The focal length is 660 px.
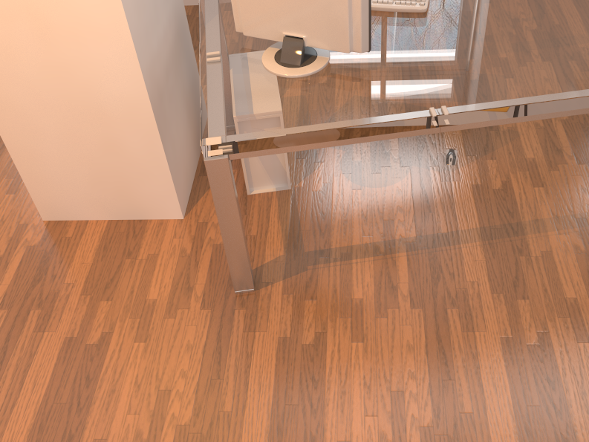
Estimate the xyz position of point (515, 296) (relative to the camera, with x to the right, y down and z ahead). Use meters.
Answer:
(0.83, 0.28, 2.47)

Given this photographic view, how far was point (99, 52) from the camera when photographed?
2305 millimetres

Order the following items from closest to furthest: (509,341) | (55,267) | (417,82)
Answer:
(417,82)
(509,341)
(55,267)

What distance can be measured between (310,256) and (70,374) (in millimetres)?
989

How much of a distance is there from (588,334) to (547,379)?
0.26m

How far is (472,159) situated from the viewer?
119 inches

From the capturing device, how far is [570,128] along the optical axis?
3.11m

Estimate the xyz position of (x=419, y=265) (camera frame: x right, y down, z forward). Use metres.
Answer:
(0.50, 0.18, 2.61)

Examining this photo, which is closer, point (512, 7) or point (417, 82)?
point (417, 82)

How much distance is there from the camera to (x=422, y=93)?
7.04 feet

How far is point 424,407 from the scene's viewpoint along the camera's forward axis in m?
2.19

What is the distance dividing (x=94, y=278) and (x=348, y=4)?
148 cm

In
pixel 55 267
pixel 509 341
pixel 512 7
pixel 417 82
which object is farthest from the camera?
pixel 55 267

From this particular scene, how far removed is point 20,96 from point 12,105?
0.06 meters

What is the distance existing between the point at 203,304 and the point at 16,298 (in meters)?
0.76

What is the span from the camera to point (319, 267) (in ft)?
8.67

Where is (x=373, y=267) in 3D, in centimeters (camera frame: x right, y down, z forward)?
(31, 19, 262)

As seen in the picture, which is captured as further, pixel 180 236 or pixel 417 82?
pixel 180 236

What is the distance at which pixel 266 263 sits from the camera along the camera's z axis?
2.68m

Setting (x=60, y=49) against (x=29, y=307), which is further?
(x=29, y=307)

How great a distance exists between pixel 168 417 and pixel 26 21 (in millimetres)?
1413

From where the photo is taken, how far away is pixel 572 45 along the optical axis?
7.47 feet

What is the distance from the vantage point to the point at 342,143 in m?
2.13
